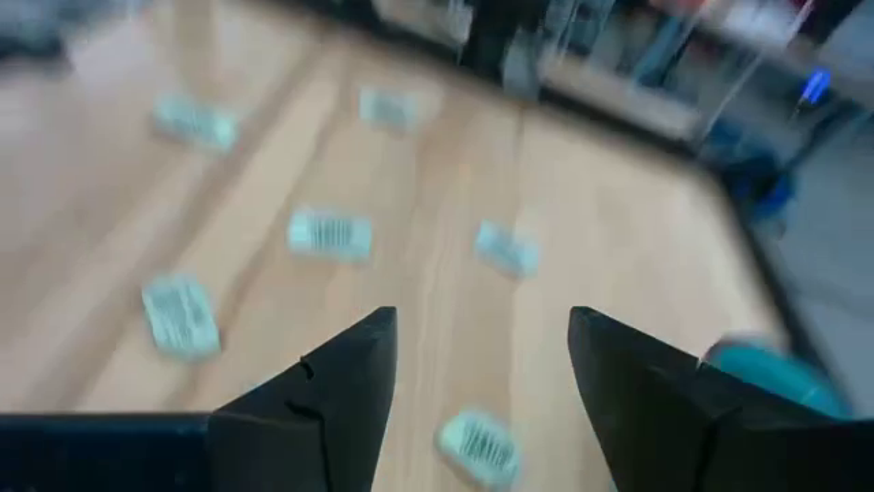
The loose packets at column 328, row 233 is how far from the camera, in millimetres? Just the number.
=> 335
